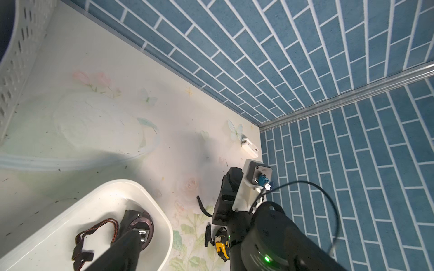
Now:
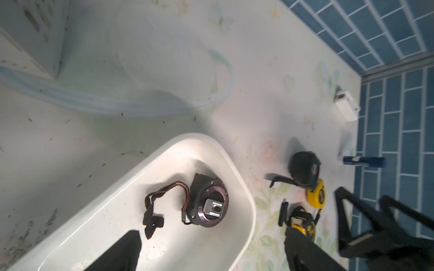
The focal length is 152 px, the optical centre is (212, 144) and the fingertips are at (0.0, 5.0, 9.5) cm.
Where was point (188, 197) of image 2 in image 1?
[117, 230]
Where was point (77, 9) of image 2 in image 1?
[28, 98]
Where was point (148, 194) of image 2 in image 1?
[79, 233]
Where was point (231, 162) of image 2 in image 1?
[150, 197]
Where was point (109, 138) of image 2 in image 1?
[45, 189]
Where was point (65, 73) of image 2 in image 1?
[9, 143]
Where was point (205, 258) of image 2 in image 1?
out of view
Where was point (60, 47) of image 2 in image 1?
[8, 125]
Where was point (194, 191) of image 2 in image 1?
[122, 225]
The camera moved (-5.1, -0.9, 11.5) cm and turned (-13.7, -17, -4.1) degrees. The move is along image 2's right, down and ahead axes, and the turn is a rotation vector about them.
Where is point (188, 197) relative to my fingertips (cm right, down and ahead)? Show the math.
Same point in image 1: (117, 230)
Lens distortion: small, but non-square pixels can throw off triangulation
Depth ≈ 21.1 cm
Right of the camera ≈ -3.3 cm
Down from the camera ≈ 6.8 cm
From the fingertips = (right, down, depth) - fingertips = (-3.3, 6.8, 21.1) - (0.0, 5.0, 9.5) = (-3.3, 1.8, 11.6) cm
Between the fingers? no
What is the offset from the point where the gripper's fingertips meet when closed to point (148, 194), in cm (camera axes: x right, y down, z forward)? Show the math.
Same point in image 1: (79, 233)
Lens distortion: small, but non-square pixels can throw off triangulation
Depth ≈ 19.7 cm
Right of the camera ≈ -8.2 cm
Down from the camera ≈ 6.0 cm
From the fingertips = (right, down, depth) - fingertips = (-8.2, 6.0, 19.7) - (0.0, 5.0, 9.5) = (-8.2, 1.0, 10.2) cm
Between the fingers? no
